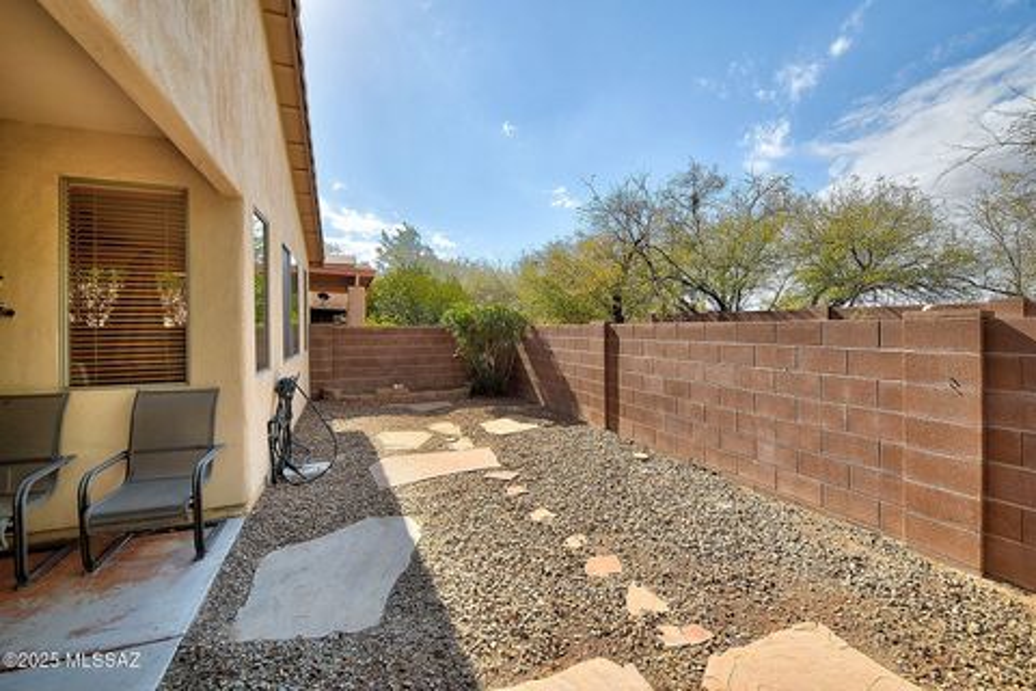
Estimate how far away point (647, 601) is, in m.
2.377
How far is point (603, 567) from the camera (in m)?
2.762
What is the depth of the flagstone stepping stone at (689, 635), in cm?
212.1
